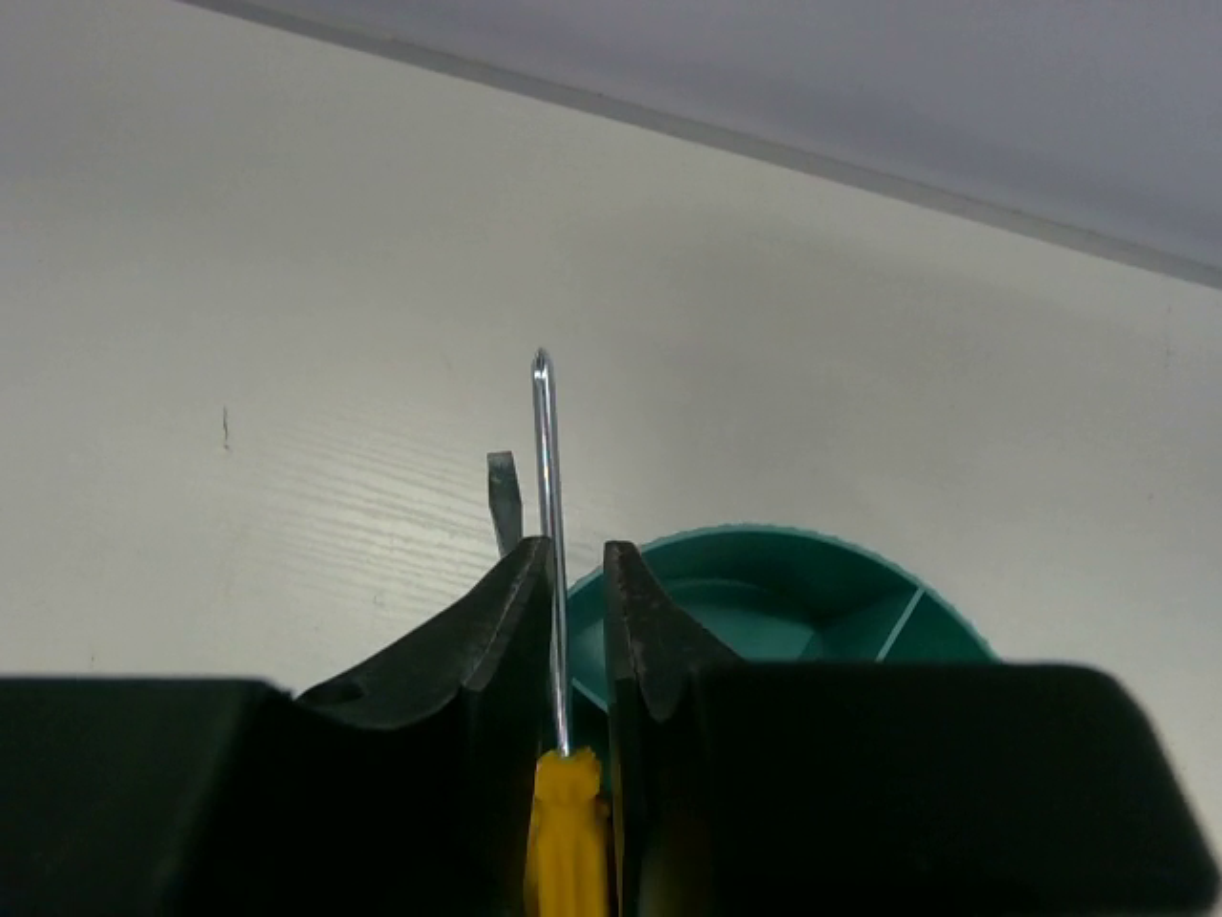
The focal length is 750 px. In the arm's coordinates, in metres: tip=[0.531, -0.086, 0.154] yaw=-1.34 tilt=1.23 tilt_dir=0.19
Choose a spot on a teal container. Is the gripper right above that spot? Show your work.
Teal container: pixel (783, 593)
Spot straight below the gripper: (543, 639)
Gap right in the picture ≈ 0.074 m
Gap up in the picture ≈ 0.009 m
Picture right, in the arm's axes = (cos(yaw), sin(yaw)) = (cos(-1.34), sin(-1.34)) = (0.229, -0.973)
Picture up, in the arm's axes = (-sin(yaw), cos(yaw)) = (0.973, 0.229)
Move = gap right · picture right + gap up · picture up = 0.074 · (0.229, -0.973) + 0.009 · (0.973, 0.229) = (0.026, -0.070) m
New position = tip + move = (0.531, -0.086) + (0.026, -0.070) = (0.557, -0.156) m
Distance to move = √(0.026² + (-0.070)²) = 0.075 m
Lined up (within 0.02 m)? 0.075 ≥ 0.02, so no
